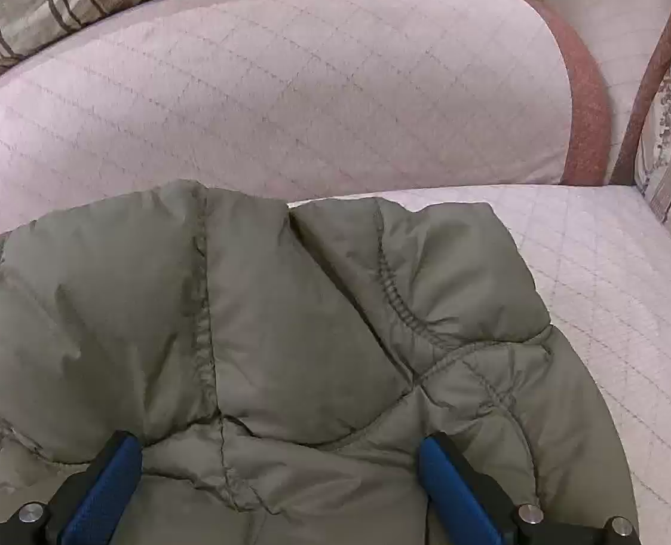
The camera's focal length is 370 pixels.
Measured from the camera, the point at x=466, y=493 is 7.3 cm away.
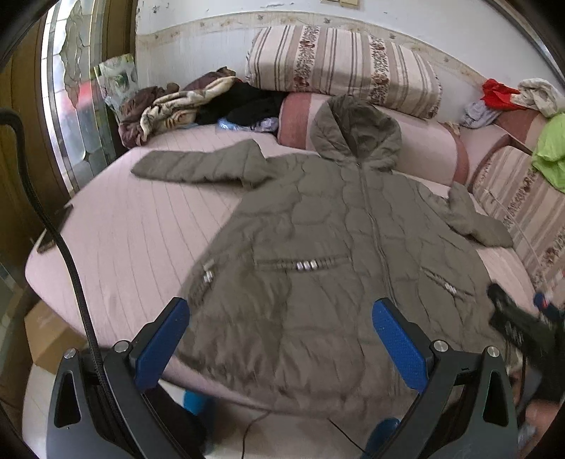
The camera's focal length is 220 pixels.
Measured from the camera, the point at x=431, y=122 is 65.6 cm away.
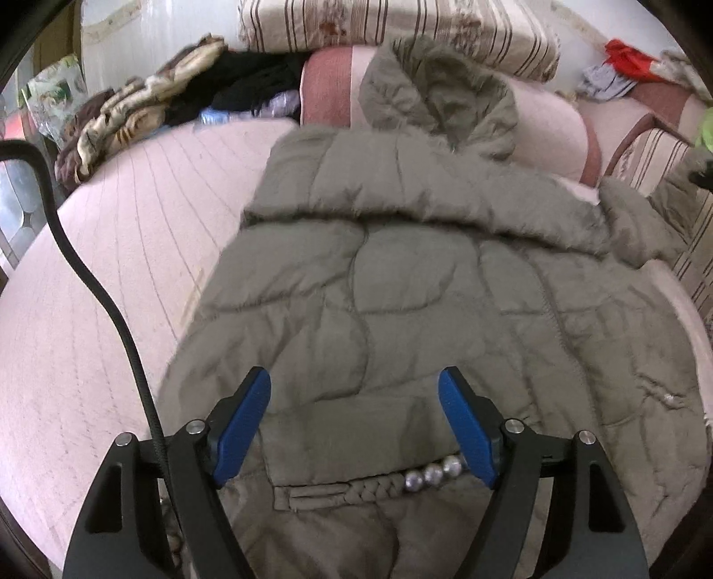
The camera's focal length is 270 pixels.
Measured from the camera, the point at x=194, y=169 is 33.0 cm away.
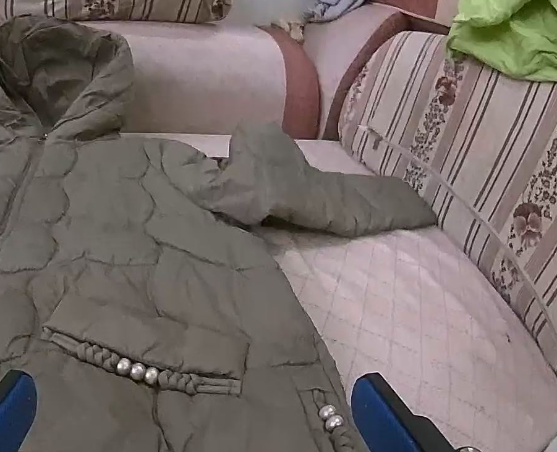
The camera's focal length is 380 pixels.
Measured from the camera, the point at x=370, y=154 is 74.9 cm away.
